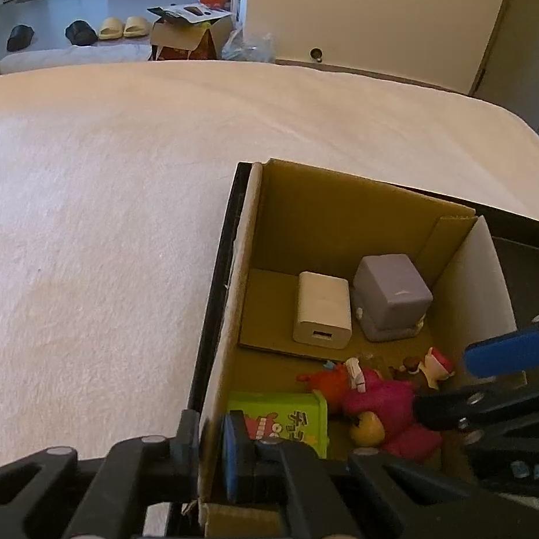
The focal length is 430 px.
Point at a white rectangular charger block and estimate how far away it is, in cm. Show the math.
Position in the image: (324, 315)
Opposite edges: (296, 307), (351, 313)
Span in the image = sqrt((351 - 296)^2 + (313 - 307)^2) = 55 px
Physical span: about 3.7 cm
Depth = focal length * physical span / span in the image = 430 * 3.7 / 55 = 28.9 cm
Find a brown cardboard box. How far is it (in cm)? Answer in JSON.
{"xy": [173, 40], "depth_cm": 127.0}
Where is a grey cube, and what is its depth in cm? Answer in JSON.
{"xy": [392, 297], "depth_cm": 25.8}
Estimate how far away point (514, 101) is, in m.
1.094
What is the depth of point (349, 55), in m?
1.318
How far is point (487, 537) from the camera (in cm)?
5.4
